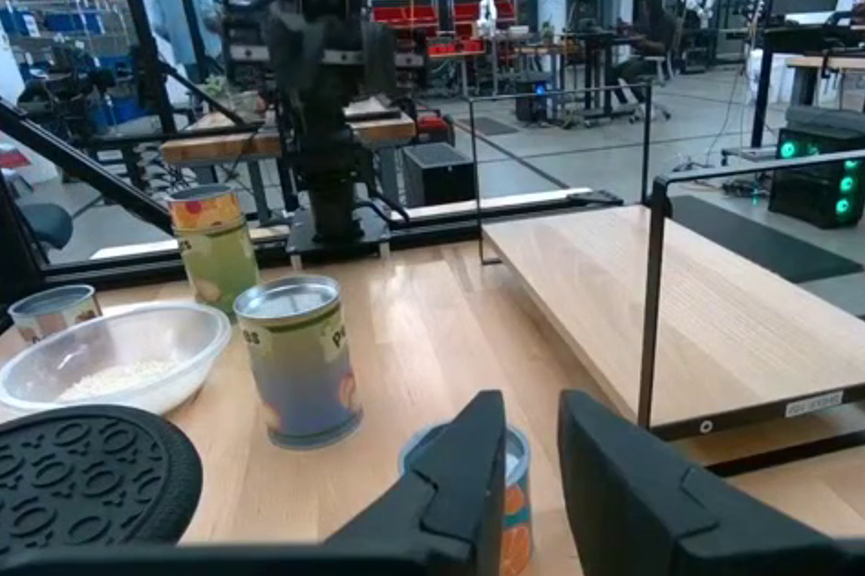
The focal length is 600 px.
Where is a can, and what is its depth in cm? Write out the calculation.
Position in the image: (288, 309)
Edges: (282, 280), (323, 445)
Size in pixels = sqrt((323 - 282)^2 + (445 - 280)^2) = 170 px
Real size ≈ 11.3 cm
Distance from the camera = focal length * real size / size in pixels = 600 * 11.3 / 170 = 39.9 cm
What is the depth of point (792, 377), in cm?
35.1
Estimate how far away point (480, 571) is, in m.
0.050
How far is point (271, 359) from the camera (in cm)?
36.8
